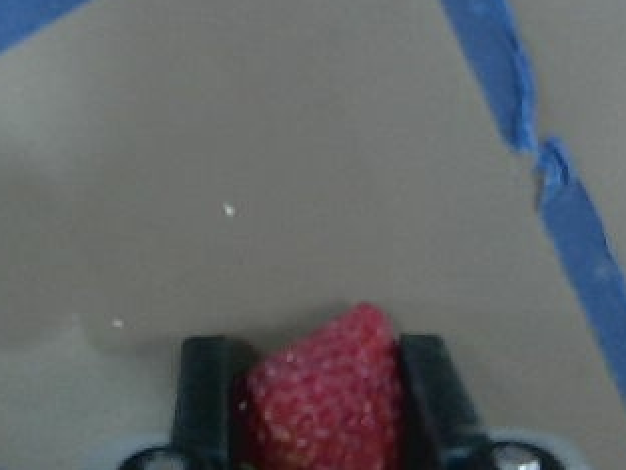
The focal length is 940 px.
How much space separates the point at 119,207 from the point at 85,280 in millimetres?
12

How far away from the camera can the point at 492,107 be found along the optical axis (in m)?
0.15

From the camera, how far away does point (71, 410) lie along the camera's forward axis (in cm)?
14.8

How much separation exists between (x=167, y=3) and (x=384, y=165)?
43mm

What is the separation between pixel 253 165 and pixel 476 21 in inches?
1.64

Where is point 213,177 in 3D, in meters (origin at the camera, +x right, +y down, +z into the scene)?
(-0.015, -0.009, 0.143)

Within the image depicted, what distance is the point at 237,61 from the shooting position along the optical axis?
0.14 m

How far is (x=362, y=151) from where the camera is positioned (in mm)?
149

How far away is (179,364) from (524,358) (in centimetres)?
6.2

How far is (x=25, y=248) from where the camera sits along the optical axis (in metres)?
0.14

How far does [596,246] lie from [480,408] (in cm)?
3.5

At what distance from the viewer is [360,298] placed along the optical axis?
15.7cm

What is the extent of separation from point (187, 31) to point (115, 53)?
1.1cm

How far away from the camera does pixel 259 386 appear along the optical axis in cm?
13.9

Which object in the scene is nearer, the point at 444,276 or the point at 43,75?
the point at 43,75

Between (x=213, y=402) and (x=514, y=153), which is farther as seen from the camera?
(x=514, y=153)

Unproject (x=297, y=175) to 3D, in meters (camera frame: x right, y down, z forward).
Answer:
(-0.002, -0.009, 0.147)

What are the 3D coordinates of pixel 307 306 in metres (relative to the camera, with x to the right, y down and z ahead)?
(-0.001, 0.012, 0.155)

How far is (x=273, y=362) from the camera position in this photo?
14.2cm

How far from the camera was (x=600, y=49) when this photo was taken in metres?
0.16

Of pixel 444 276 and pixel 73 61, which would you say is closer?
pixel 73 61
